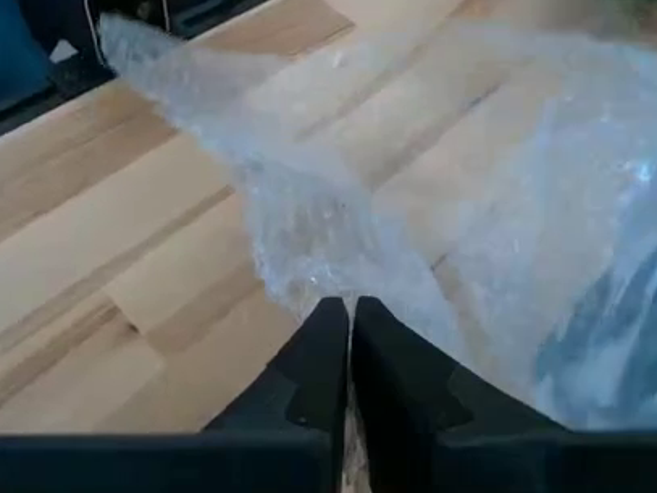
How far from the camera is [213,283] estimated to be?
222 mm

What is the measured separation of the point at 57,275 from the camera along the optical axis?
210mm

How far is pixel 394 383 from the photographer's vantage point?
7.2 cm

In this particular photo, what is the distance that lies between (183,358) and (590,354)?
0.17m

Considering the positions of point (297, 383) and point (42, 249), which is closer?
point (297, 383)

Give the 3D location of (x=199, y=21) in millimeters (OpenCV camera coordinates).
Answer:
(-76, -132, 302)

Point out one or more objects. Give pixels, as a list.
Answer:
- bubble wrap (328, 272)

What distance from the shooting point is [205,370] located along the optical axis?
0.20 metres

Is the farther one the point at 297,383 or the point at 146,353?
the point at 146,353

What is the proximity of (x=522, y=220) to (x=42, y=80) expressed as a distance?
0.828 feet

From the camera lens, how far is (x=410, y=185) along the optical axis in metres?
0.27

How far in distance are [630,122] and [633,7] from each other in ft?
0.48

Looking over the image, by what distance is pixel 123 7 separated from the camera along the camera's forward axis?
241 mm

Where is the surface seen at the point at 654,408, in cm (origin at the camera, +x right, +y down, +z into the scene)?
(12.7, 6.3, 21.1)

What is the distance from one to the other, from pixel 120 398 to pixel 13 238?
0.09m

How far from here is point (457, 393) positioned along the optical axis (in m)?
0.07

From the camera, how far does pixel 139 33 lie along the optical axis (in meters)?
0.26
